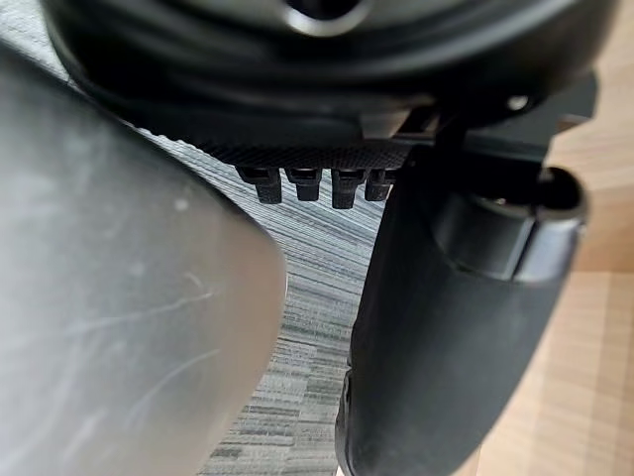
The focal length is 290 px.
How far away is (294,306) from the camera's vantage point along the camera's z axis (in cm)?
55.5

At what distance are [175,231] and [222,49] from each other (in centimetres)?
3.7

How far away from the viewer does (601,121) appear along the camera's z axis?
29.7 cm

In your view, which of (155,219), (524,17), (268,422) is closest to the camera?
(524,17)

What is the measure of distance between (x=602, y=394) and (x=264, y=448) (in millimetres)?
604

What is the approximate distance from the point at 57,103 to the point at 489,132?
0.070 meters

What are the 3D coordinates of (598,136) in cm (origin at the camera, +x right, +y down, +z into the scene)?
(28.4, -12.2, 31.3)

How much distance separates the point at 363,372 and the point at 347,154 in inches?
1.90

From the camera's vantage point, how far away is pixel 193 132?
6.0cm

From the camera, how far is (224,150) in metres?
0.073

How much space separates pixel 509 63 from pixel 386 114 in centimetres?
1.8

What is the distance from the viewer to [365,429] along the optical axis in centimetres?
6.2

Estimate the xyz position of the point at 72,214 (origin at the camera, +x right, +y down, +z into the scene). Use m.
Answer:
(-0.042, -0.006, 0.048)

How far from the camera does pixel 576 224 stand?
0.136 feet

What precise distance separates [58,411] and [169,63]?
57 millimetres

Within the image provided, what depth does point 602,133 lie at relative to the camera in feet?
1.009

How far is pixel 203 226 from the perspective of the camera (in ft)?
0.228

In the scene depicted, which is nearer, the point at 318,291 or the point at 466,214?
the point at 466,214

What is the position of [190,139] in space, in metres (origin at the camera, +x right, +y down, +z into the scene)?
(-0.031, -0.025, 0.065)

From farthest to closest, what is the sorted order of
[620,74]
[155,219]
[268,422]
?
[268,422] → [620,74] → [155,219]

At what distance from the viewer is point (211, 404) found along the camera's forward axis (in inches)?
2.93

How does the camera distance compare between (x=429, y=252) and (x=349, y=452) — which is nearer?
(x=429, y=252)

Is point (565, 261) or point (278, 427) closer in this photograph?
point (565, 261)
